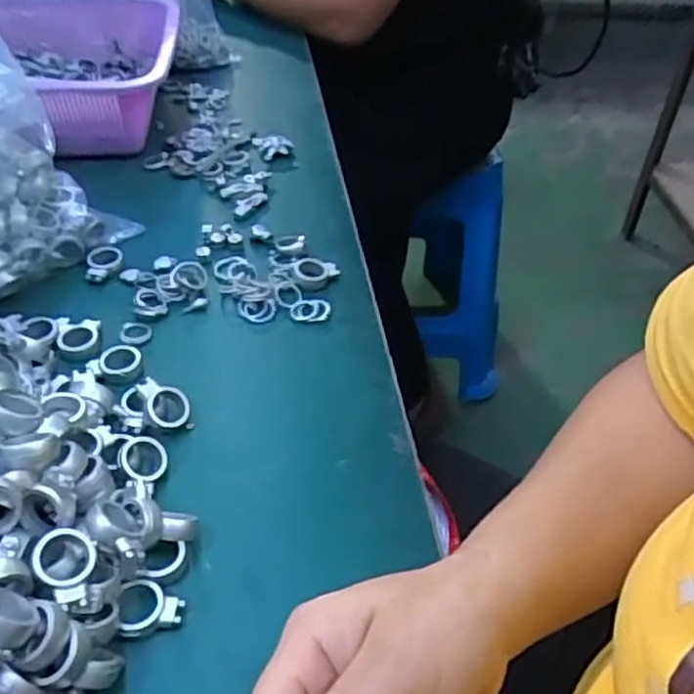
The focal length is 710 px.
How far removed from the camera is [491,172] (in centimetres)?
111.5

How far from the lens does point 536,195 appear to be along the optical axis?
1.750 metres

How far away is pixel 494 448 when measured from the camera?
138.1 cm

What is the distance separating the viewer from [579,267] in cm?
163.2

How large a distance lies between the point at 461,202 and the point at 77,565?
36.16 inches

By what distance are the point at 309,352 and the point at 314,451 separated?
0.081 m

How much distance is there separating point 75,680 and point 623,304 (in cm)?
147.2

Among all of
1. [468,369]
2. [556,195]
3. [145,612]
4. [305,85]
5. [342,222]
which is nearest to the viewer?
[145,612]

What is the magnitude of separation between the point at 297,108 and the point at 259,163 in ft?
0.319

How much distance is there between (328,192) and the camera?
610 mm

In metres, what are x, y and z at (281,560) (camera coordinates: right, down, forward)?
(-0.034, 0.109, 0.365)

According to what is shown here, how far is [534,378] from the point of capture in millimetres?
1475

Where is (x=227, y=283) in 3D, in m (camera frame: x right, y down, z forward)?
(-0.086, -0.045, 0.513)

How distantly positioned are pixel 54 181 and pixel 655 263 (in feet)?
4.699

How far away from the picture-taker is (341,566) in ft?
1.196

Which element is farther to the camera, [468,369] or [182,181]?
[468,369]

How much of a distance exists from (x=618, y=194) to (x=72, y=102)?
144.6cm

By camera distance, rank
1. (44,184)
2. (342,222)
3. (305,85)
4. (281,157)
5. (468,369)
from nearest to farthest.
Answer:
1. (44,184)
2. (342,222)
3. (281,157)
4. (305,85)
5. (468,369)

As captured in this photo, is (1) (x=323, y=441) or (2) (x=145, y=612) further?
(1) (x=323, y=441)

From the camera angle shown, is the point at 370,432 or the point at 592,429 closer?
the point at 592,429

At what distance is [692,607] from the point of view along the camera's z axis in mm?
222

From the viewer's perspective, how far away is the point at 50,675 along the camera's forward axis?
28.4cm

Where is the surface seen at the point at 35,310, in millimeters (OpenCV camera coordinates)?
(-205, -24, 470)
